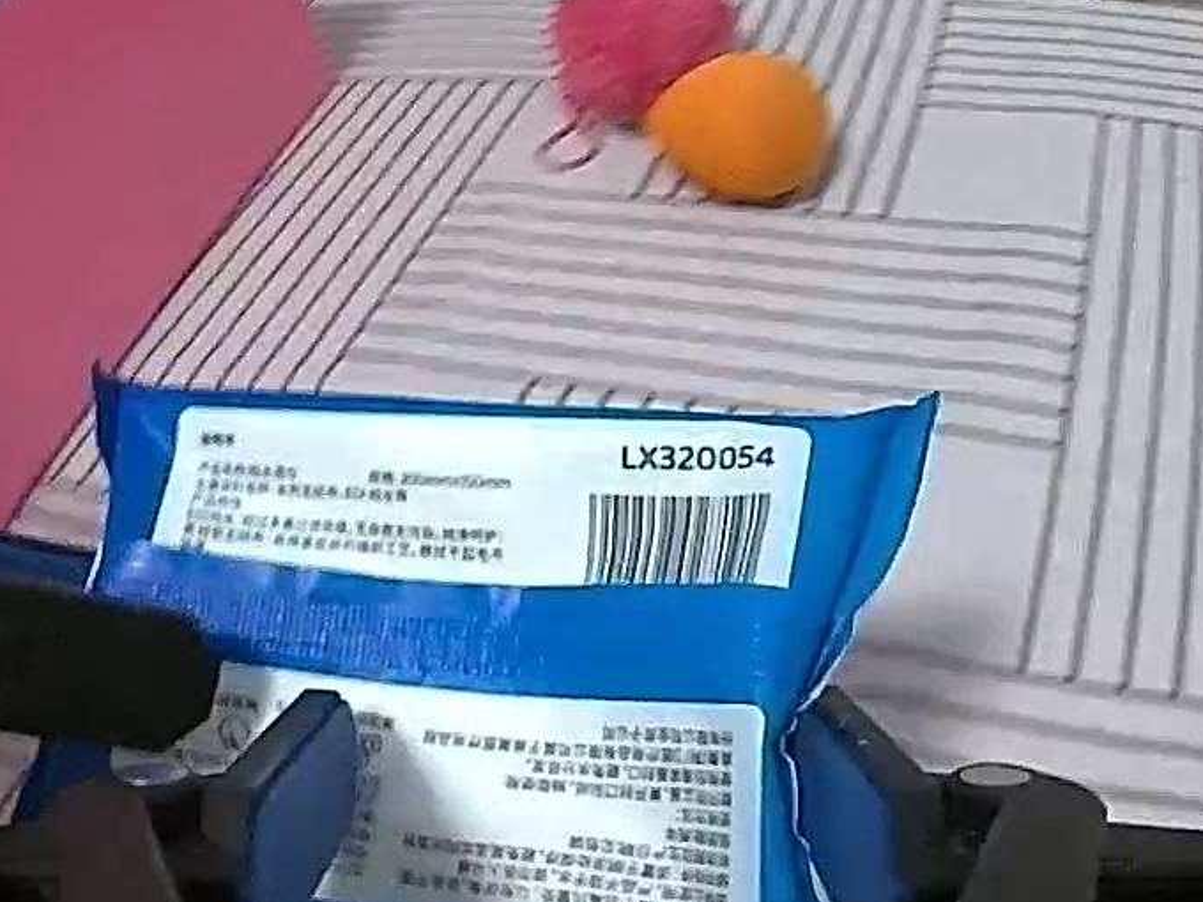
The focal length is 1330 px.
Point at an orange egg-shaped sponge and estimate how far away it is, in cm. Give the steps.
Pixel: (735, 124)
Opposite edges: (738, 52), (738, 204)
Size in the image = 204 − 52 = 152 px
Real size ≈ 4.2 cm
Depth = focal length × real size / size in the image = 1330 × 4.2 / 152 = 36.8 cm
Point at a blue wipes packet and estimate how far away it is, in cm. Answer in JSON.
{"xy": [505, 618], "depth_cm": 15.4}
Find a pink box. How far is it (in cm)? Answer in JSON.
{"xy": [11, 191], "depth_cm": 31.7}
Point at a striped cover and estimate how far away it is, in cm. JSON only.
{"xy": [1195, 441], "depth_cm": 26.9}
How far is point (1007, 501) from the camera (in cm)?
26.9
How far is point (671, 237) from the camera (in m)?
0.356
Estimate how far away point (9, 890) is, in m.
0.086
